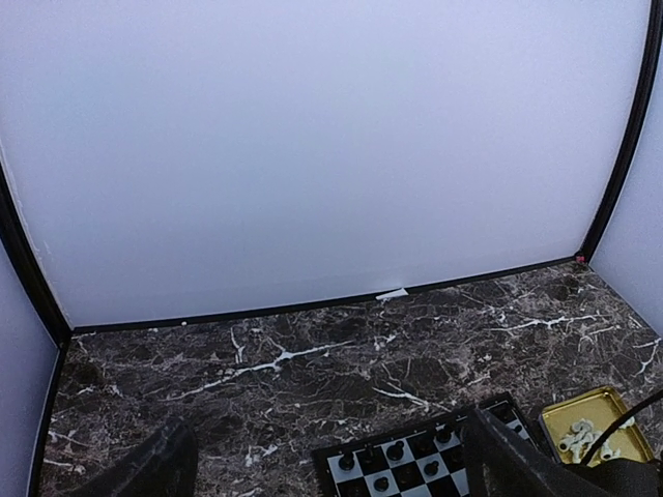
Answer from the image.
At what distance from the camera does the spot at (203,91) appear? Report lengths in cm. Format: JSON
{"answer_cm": 38.0}
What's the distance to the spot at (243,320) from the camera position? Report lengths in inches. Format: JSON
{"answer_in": 21.5}
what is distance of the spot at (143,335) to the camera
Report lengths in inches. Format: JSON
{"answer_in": 19.7}
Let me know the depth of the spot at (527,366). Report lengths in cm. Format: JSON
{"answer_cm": 47.7}
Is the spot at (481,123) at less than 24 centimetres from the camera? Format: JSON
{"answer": false}
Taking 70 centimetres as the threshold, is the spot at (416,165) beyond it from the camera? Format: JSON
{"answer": false}
